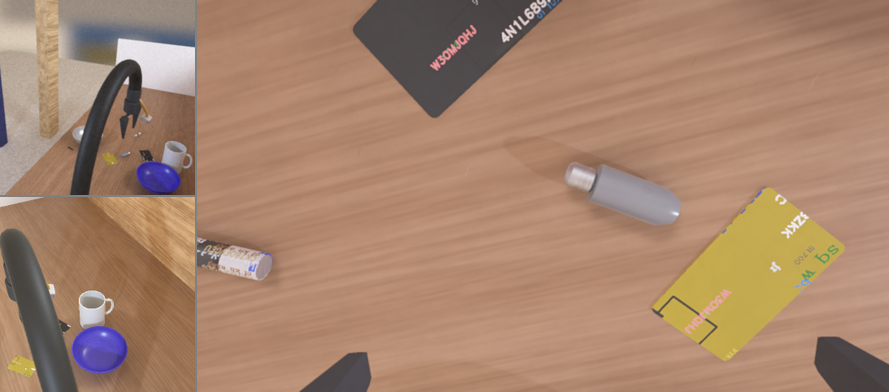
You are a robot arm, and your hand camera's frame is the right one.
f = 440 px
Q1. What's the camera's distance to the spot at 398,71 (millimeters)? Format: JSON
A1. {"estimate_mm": 204}

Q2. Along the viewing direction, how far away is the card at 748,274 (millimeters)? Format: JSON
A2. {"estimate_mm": 226}

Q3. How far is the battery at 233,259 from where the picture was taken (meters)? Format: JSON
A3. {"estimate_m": 0.225}

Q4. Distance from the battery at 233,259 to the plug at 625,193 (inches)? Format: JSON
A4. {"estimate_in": 7.8}

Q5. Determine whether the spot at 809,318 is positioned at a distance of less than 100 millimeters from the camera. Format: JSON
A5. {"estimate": false}

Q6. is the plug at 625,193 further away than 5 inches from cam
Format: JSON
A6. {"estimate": true}

